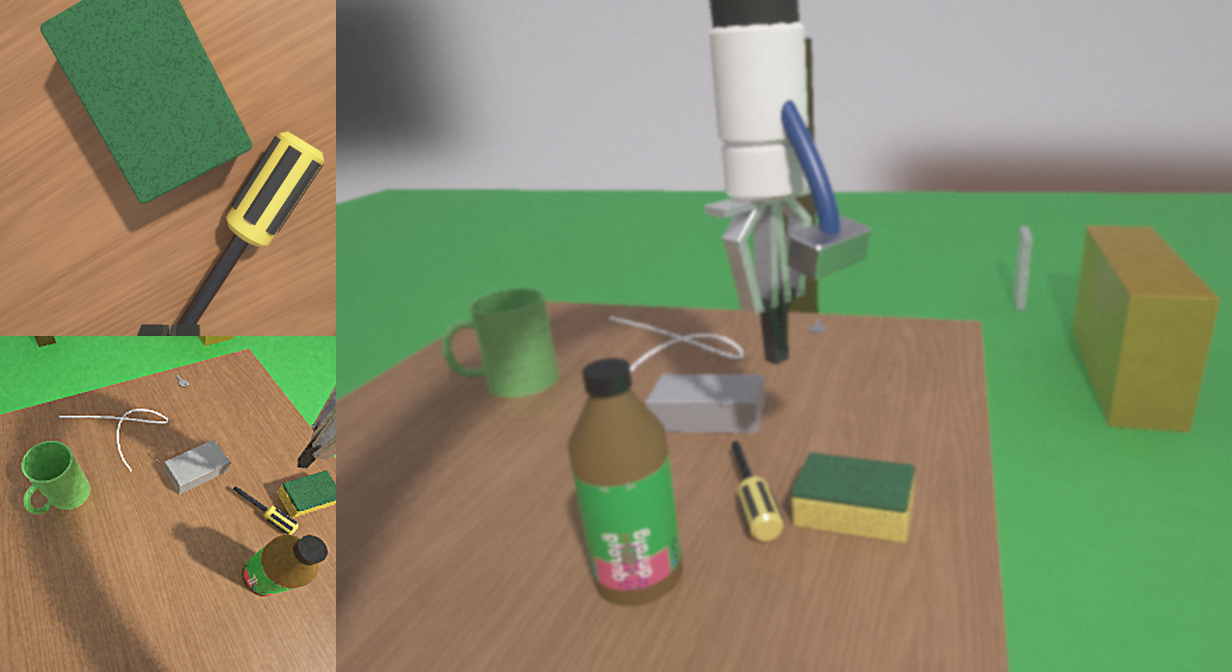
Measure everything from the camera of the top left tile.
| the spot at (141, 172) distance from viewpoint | 19 cm. |
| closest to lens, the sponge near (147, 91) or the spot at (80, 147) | The sponge near (147, 91). |
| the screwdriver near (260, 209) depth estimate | 19 cm. |
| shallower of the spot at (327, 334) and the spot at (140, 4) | The spot at (140, 4). |
